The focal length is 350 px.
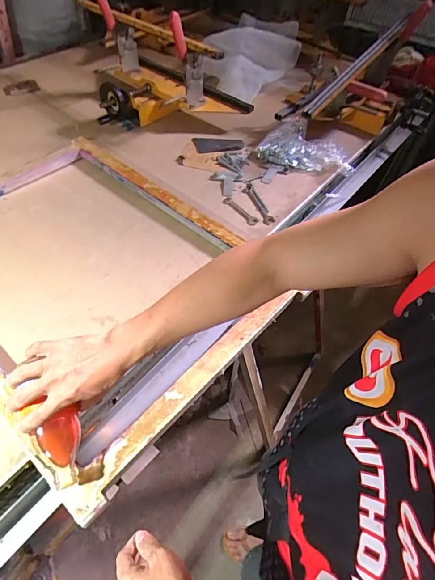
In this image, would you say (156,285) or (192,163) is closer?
(156,285)

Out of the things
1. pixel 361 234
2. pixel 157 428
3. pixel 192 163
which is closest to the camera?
pixel 361 234

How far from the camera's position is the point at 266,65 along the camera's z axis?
45.35 inches

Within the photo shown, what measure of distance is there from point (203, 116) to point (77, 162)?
0.384 metres

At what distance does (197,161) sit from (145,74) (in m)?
0.362

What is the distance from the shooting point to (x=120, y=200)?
831 mm

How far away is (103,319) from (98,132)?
0.654 m

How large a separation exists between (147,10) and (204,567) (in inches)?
76.51

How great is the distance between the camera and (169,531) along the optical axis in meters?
1.171

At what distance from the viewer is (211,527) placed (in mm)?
1185

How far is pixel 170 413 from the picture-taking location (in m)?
0.523

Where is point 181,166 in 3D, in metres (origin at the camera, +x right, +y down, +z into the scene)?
(-0.095, -0.326, 0.927)

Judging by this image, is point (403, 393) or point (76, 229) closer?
point (403, 393)

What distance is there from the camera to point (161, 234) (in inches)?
30.57

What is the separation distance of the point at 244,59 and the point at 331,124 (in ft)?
1.202

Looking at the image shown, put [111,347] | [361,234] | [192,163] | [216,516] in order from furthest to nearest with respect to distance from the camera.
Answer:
1. [216,516]
2. [192,163]
3. [111,347]
4. [361,234]

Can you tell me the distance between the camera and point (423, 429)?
0.269 metres

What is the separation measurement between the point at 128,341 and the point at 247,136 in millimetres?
805

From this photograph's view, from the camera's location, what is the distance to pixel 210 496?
1.240 metres

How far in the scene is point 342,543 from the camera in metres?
0.338

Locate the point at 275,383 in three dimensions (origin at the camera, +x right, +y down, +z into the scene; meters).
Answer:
(0.246, 0.394, 1.486)

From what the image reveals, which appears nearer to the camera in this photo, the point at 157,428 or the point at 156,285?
the point at 157,428

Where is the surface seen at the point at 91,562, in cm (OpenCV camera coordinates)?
(-40.2, 87.0, 111.3)
